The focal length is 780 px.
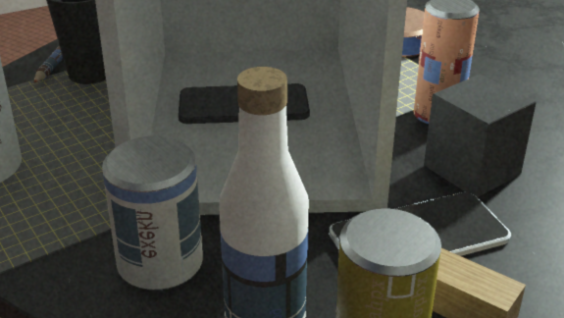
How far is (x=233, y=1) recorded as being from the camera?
3.055ft

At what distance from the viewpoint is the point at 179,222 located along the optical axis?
61.4 centimetres

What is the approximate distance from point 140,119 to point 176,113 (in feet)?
0.361

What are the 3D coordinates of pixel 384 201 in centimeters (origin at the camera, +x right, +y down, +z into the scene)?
(9.4, 3.9, 72.8)

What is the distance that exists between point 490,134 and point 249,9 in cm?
35.5

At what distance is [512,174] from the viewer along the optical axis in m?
0.775

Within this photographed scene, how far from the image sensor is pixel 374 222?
533mm

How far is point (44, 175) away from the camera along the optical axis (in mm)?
778

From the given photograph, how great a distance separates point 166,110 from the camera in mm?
854

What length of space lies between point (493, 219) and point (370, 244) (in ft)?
0.794

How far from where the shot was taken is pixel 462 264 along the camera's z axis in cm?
62.9

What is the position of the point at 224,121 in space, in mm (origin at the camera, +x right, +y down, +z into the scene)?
(-62, -40, 831)

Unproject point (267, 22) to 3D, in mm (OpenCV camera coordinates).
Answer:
(-18, -167, 949)

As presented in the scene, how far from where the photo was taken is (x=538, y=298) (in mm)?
647

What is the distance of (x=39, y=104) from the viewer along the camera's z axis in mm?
891
